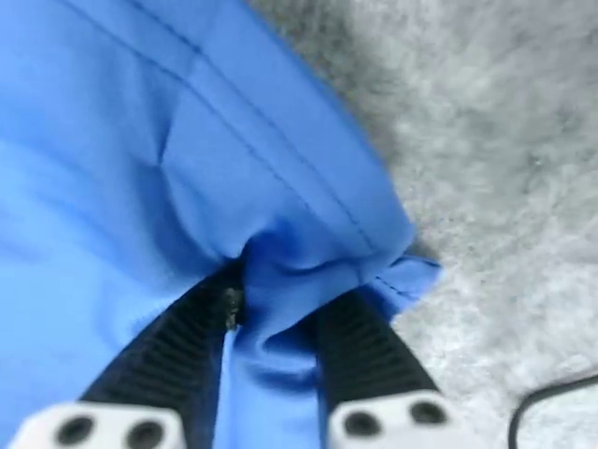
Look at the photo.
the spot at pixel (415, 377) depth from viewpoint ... 9 cm
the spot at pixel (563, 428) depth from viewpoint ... 17 cm
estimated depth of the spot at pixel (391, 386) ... 9 cm
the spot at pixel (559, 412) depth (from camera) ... 16 cm
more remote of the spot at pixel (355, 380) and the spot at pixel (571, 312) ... the spot at pixel (571, 312)
